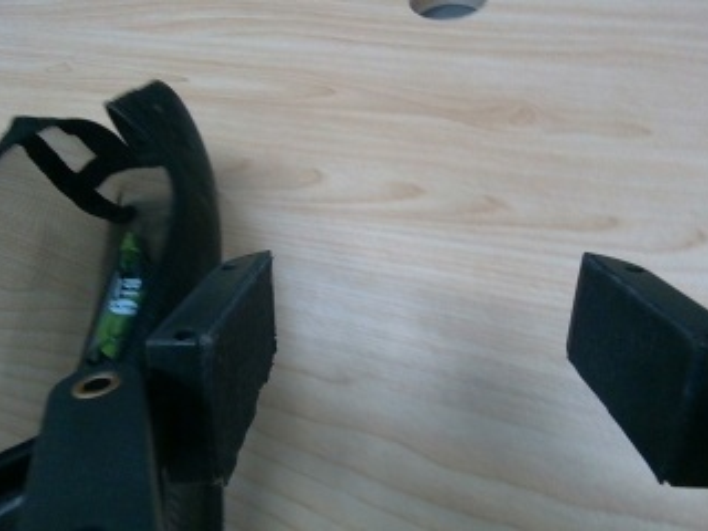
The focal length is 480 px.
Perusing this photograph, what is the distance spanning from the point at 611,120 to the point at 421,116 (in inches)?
3.66

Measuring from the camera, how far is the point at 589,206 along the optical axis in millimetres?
201

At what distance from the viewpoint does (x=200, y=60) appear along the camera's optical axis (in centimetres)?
31.0

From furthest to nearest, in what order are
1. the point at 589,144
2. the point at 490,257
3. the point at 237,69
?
the point at 237,69, the point at 589,144, the point at 490,257

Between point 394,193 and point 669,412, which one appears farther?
point 394,193

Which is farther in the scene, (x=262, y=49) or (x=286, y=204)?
(x=262, y=49)

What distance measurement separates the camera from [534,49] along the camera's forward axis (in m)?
0.266

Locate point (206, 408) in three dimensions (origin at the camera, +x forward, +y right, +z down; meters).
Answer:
(0.071, -0.021, 0.021)

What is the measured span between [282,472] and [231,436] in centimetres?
9.4

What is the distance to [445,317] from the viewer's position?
0.604 feet

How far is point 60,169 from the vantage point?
0.698 ft

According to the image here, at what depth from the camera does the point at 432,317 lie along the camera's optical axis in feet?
0.607

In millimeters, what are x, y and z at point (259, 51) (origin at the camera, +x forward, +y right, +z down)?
(305, -59, -135)

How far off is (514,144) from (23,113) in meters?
0.297

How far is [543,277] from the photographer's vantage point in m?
0.186

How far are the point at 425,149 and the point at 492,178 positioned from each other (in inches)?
1.45

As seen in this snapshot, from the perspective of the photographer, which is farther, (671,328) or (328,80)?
(328,80)

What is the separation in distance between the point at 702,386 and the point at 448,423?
102mm

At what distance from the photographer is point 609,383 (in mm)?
88

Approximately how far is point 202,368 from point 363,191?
0.166 metres

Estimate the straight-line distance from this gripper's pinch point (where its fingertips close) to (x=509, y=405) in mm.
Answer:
75

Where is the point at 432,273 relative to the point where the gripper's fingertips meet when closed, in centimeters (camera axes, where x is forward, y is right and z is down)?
(8.4, 1.9, -0.5)

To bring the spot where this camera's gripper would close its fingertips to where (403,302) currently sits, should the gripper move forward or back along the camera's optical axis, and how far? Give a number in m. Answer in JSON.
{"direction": "forward", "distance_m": 0.079}

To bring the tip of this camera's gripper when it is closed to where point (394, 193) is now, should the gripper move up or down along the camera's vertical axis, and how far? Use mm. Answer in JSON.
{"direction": "up", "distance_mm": 42}

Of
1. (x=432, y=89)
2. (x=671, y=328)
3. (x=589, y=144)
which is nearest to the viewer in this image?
(x=671, y=328)

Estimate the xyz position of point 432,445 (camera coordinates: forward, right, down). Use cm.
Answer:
(15.9, 2.6, 6.0)

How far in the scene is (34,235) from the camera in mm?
244
